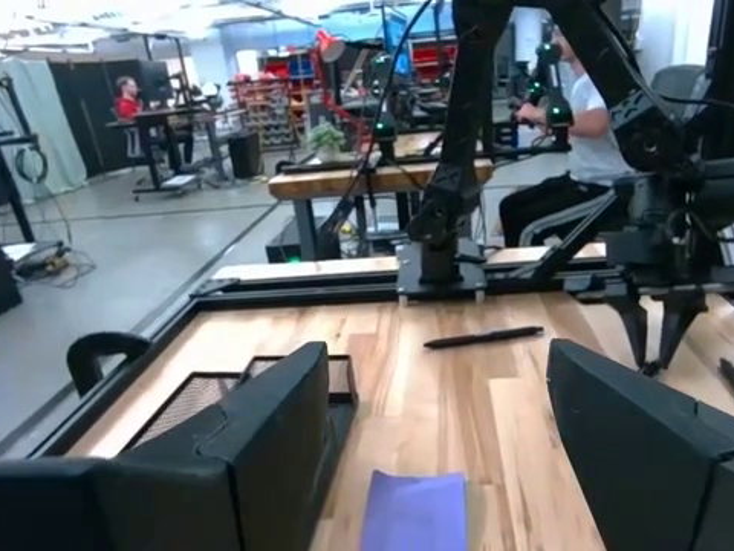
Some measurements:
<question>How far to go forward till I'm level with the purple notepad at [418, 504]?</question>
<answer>approx. 8.0 inches</answer>
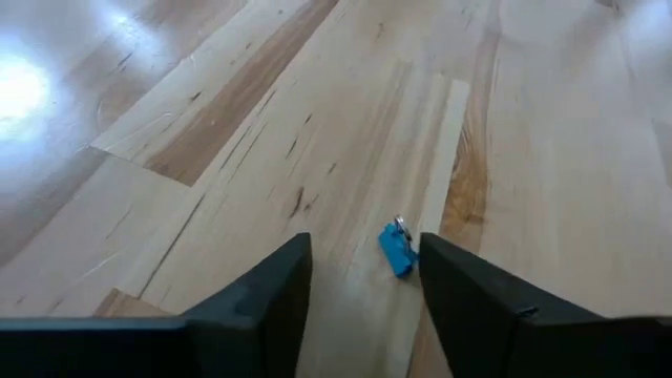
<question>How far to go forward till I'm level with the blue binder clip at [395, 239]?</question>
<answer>approx. 0.4 inches</answer>
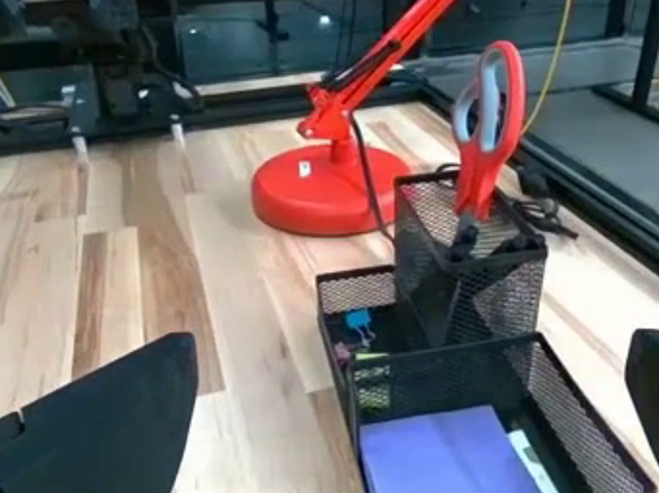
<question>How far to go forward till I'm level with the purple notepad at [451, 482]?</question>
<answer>approx. 5.6 inches</answer>
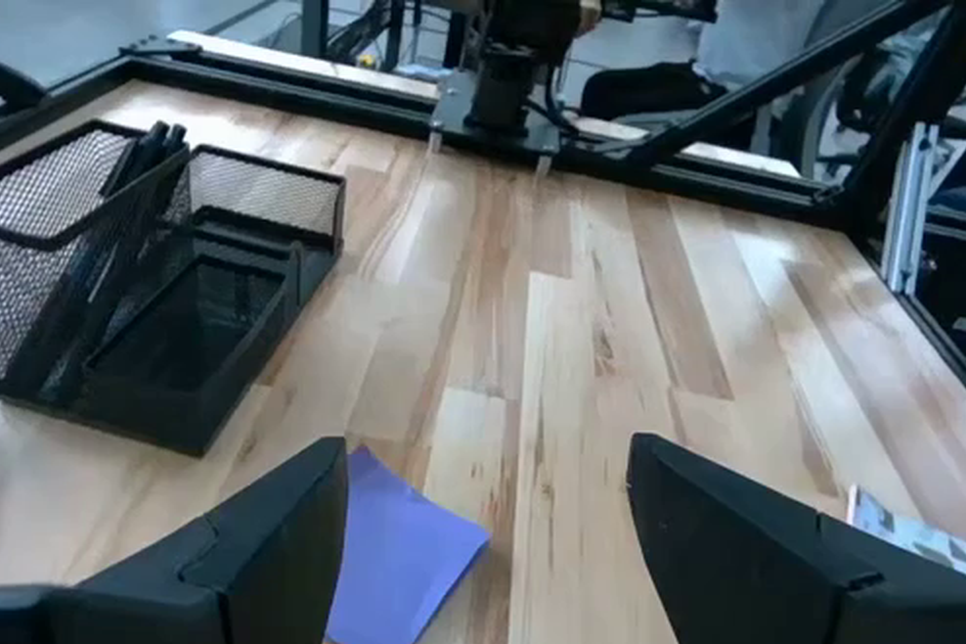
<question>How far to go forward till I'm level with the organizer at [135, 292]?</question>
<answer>approx. 8.1 inches</answer>
